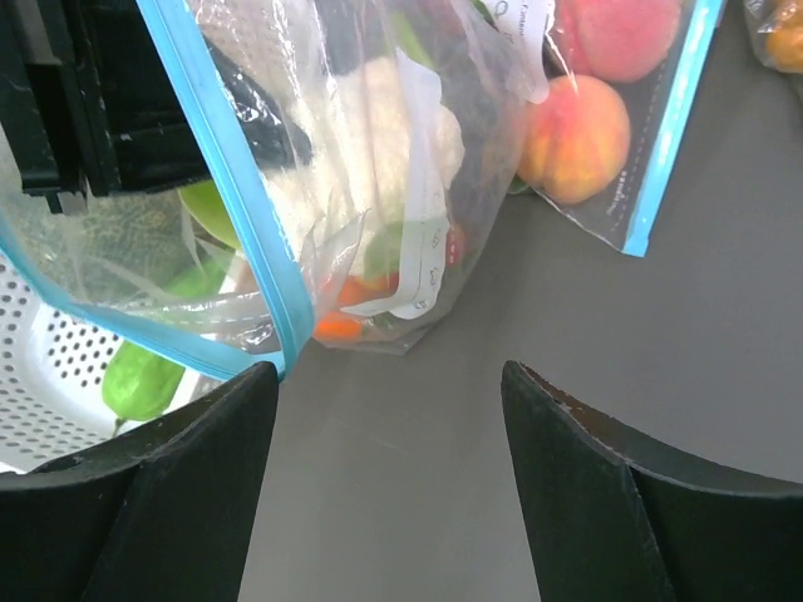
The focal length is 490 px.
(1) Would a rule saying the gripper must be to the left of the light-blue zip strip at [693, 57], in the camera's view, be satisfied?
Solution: Yes
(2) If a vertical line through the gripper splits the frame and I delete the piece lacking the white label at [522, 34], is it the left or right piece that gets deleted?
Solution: Left
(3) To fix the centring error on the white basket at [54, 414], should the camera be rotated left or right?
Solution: Left
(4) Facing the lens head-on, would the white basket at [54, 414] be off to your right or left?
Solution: Right
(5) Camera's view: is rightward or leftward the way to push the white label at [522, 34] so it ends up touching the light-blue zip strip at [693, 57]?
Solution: Rightward
